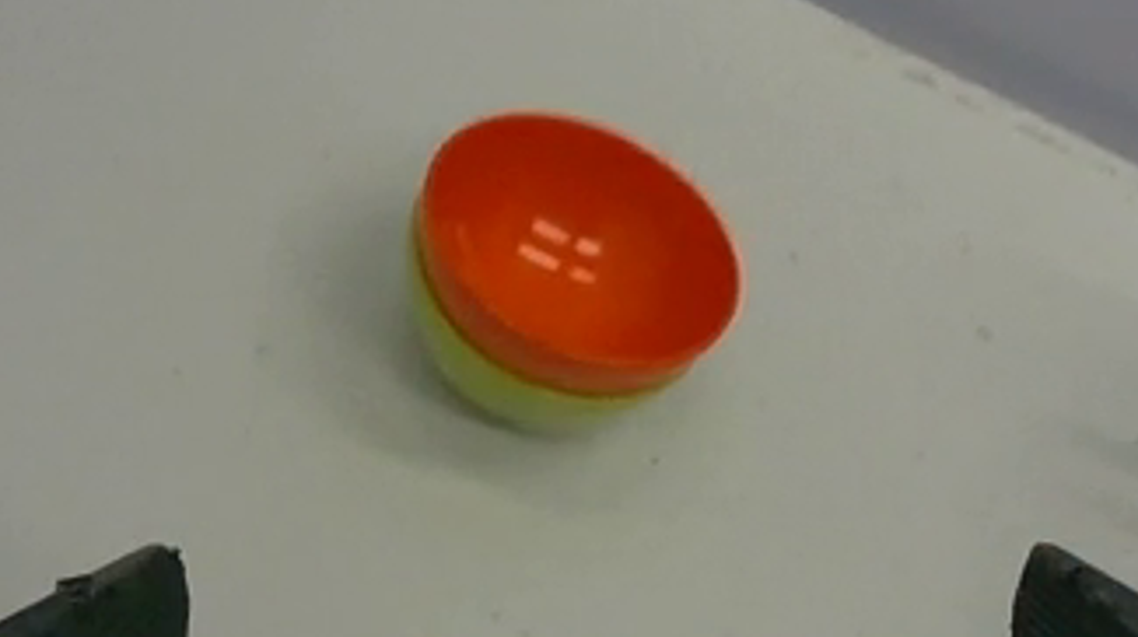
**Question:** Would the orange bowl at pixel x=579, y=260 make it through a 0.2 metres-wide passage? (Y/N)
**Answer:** Y.

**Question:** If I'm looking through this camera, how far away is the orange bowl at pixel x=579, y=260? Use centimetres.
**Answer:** 49.6 centimetres.

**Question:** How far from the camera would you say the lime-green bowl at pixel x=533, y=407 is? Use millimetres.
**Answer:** 456 millimetres.

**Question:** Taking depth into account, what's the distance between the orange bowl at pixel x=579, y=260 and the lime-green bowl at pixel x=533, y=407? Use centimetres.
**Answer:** 6.8 centimetres.

